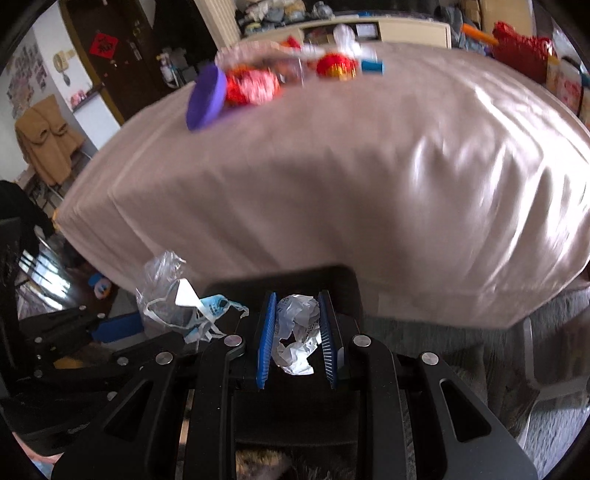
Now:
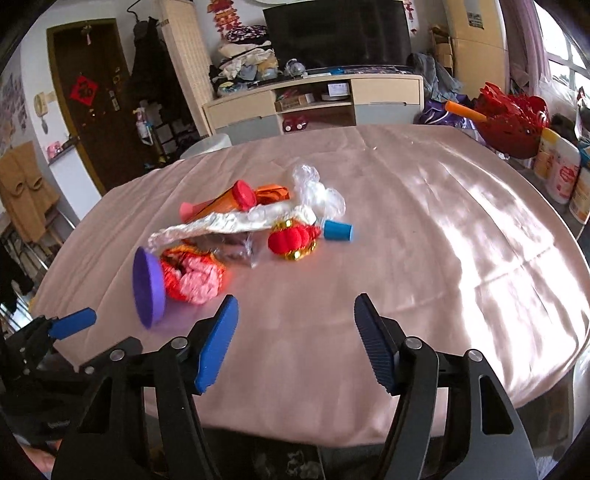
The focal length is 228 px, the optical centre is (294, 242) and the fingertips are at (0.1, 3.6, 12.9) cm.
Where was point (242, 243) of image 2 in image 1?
[295, 63]
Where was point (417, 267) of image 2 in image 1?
[439, 84]
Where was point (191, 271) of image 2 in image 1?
[251, 79]
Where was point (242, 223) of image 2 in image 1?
[295, 52]
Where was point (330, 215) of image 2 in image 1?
[365, 59]
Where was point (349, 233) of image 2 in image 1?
[381, 67]
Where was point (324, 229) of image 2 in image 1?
[361, 65]
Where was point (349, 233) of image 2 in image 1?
[381, 68]
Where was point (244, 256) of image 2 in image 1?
[296, 73]
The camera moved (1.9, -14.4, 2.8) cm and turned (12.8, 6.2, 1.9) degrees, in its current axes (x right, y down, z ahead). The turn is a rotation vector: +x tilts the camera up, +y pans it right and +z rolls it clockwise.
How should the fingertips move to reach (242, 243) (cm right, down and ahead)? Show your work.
Same point in image 1: (295, 63)
Lens distortion: too large to triangulate
Depth by eye ≈ 19.0 cm
Right of the camera = (x - centre x) × depth / focal length = (242 - 294) × 19.0 / 228 = -4.3 cm
Down from the camera = (y - centre y) × depth / focal length = (243 - 242) × 19.0 / 228 = 0.1 cm
Offset = (right, down, depth) - fingertips = (-4.3, 0.1, 19.0) - (0.1, 3.6, 12.9) = (-4.4, -3.5, 6.1) cm
Would closing now pinch that exact spot? no
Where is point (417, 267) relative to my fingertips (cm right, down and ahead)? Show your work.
Same point in image 1: (439, 84)
Lens distortion: too large to triangulate
Depth by eye ≈ 16.7 cm
Right of the camera ≈ 10.2 cm
Down from the camera ≈ 2.0 cm
Offset = (right, down, depth) - fingertips = (10.2, 2.0, 16.7) - (0.1, 3.6, 12.9) = (10.1, -1.6, 3.8) cm
Would closing now pinch that exact spot? no
